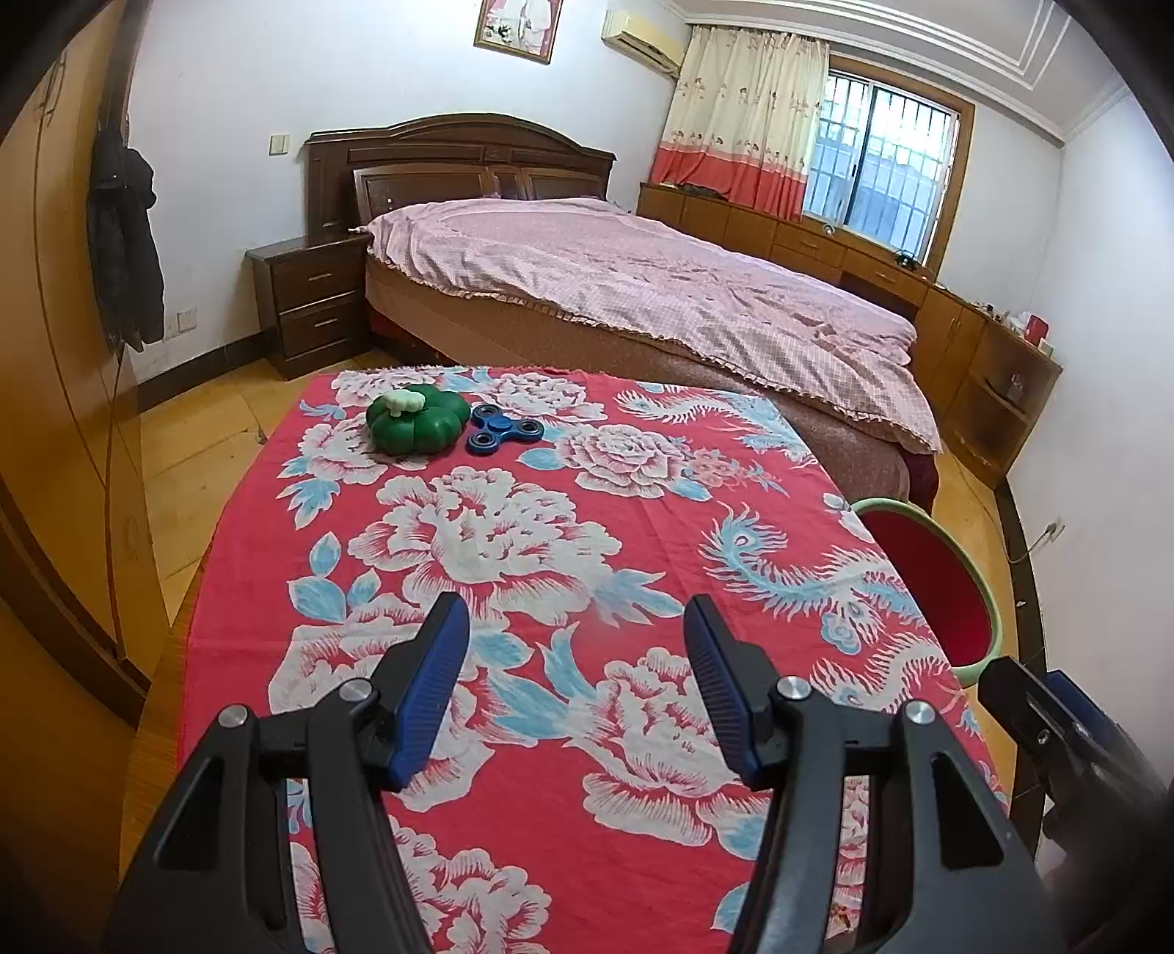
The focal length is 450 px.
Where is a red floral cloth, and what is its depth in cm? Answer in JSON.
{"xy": [577, 809], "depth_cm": 17.6}
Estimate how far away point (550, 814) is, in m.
0.173
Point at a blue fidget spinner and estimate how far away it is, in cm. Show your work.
Position in the image: (495, 428)
Edges: (478, 428), (541, 439)
Size in the image = √((541 - 478)² + (439 - 428)²) = 64 px
Real size ≈ 5.7 cm
Depth = focal length · real size / size in the image = 450 · 5.7 / 64 = 40.1 cm
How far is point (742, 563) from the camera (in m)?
0.320
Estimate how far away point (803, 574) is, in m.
0.316
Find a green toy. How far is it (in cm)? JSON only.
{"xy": [422, 419], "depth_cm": 36.1}
